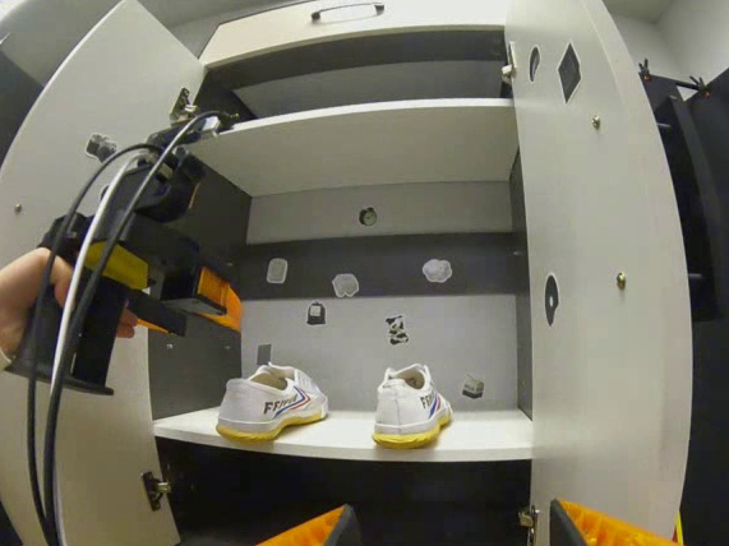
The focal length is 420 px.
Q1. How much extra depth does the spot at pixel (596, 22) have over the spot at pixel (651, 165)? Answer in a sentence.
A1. The gap is 24mm.

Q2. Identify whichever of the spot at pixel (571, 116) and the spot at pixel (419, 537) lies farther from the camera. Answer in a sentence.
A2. I think the spot at pixel (419, 537).

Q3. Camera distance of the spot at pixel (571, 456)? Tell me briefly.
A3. 220mm from the camera.

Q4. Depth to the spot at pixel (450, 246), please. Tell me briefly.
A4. Depth: 711mm.

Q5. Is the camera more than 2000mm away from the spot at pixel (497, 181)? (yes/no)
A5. no

